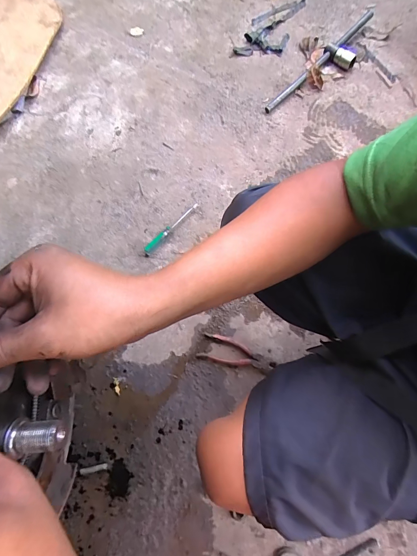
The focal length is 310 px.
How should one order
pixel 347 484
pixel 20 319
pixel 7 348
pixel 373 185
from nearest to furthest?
pixel 7 348, pixel 20 319, pixel 373 185, pixel 347 484

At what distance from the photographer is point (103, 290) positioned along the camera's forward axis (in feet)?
0.686

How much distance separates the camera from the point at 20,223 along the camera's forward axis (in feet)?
2.797

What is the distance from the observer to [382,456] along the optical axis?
12.63 inches

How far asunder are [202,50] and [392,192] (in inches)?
39.06

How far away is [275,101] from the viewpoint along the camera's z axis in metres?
0.861

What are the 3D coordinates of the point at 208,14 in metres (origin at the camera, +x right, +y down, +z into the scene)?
(0.004, -0.877, 0.988)

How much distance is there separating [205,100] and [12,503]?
1001mm

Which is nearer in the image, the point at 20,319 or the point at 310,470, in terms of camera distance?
the point at 20,319

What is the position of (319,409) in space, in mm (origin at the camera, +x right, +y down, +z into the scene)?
(135, 157, 362)

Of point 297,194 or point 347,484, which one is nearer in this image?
point 297,194

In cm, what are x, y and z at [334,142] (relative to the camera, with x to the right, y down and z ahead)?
(35.7, -38.1, 81.8)

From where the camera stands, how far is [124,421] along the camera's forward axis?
27.63 inches

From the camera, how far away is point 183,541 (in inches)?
24.84

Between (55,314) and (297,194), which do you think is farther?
(297,194)

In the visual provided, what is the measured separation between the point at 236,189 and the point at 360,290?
0.511 metres

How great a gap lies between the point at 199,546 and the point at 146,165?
2.935 ft

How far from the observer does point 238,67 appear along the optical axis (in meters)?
0.916

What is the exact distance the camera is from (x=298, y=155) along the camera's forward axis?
2.696ft

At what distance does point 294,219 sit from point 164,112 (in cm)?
81.1

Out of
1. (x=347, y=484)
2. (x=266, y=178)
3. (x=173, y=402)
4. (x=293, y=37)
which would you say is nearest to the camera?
(x=347, y=484)

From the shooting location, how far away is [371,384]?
1.171 ft

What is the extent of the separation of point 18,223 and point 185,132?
1.704ft
